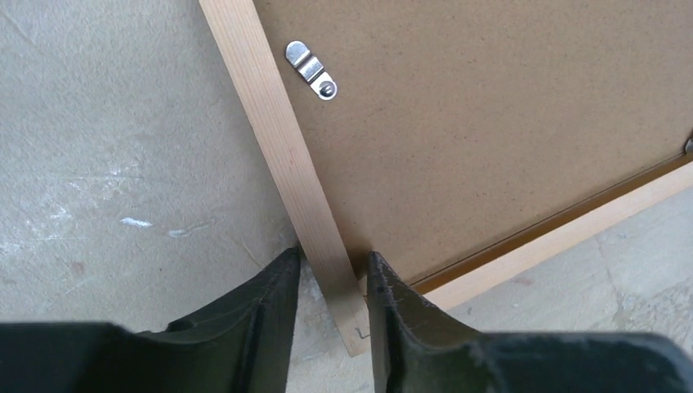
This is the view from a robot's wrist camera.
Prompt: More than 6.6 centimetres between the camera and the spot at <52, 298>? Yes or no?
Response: Yes

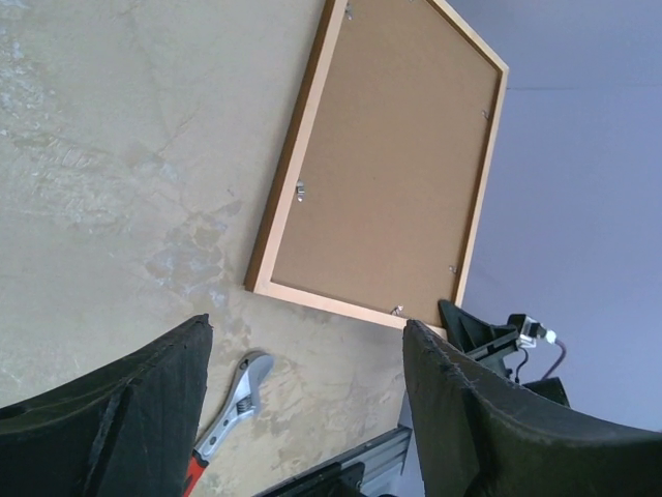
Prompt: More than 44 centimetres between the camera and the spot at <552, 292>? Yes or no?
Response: Yes

